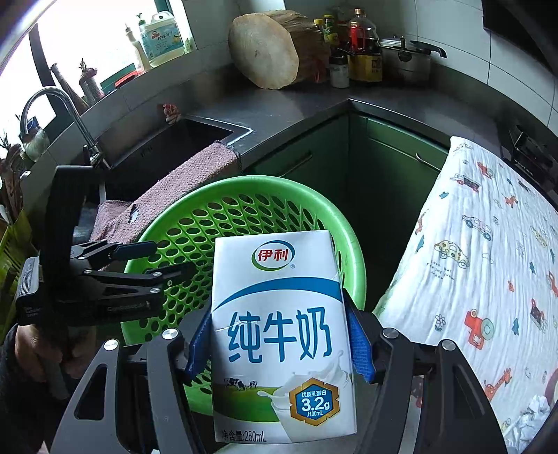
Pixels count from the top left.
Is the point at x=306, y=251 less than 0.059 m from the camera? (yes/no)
no

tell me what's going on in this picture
a black gripper is holding a white and blue milk carton in front of a green plastic basket in a kitchen.

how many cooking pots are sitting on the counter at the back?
there's one pot on the counter.

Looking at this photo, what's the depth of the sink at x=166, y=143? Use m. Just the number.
0.592

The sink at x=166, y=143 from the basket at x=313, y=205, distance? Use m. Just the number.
0.609

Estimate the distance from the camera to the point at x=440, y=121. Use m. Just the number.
0.363

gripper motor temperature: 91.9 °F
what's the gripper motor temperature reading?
91.9 °f

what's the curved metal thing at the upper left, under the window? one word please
faucet

